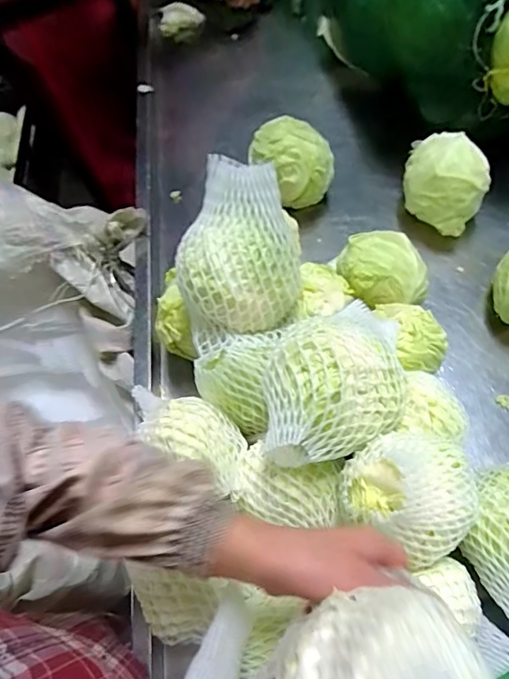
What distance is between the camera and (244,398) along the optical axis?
47.9 cm

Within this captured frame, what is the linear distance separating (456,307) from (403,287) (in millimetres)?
126

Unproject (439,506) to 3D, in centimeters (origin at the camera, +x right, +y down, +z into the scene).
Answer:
(15.8, 14.5, 34.7)

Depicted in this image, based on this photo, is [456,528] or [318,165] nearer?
[456,528]

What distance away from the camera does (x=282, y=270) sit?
48.8 centimetres

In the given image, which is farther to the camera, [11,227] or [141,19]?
[141,19]

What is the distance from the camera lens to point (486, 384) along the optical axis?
1.906 ft

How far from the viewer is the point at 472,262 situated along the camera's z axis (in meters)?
0.697

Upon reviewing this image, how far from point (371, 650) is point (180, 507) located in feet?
0.500

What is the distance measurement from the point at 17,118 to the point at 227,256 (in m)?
1.555

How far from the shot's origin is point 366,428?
0.402 meters

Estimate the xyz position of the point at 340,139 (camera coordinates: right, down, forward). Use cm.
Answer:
(15.0, -29.7, 85.5)

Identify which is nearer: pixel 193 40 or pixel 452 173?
pixel 452 173

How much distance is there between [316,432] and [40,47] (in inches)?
35.62

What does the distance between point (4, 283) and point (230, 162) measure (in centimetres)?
35.3

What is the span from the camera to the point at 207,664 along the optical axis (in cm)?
27.0

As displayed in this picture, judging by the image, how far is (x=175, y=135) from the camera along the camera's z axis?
88.1 cm

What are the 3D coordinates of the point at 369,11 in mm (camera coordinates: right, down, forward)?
(173, -428, 784)

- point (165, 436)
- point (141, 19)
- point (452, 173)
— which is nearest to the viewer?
point (165, 436)

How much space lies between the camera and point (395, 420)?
41.7cm

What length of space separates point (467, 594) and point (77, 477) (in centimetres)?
34.8

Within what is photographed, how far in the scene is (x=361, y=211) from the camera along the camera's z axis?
2.469ft

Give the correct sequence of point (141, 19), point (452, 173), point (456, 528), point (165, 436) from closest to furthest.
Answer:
point (456, 528)
point (165, 436)
point (452, 173)
point (141, 19)
